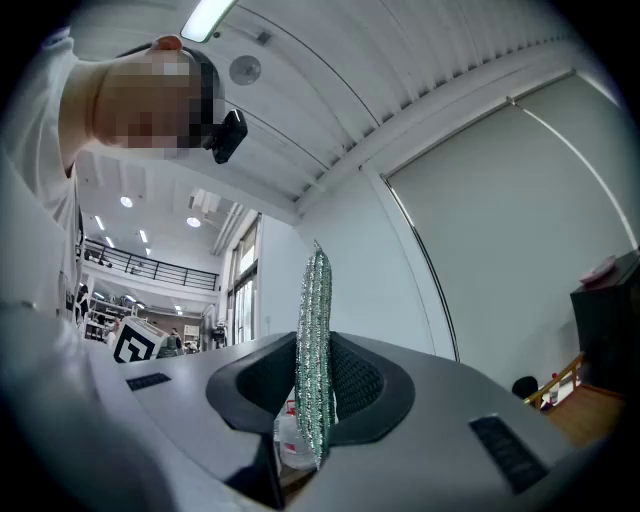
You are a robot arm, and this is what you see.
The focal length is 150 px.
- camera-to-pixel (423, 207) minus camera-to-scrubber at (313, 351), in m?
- 0.941 m
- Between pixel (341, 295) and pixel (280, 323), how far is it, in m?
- 0.972 m
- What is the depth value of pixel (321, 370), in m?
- 0.078 m
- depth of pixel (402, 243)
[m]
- 0.952 m
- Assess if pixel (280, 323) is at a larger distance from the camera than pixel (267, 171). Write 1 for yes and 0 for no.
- 1
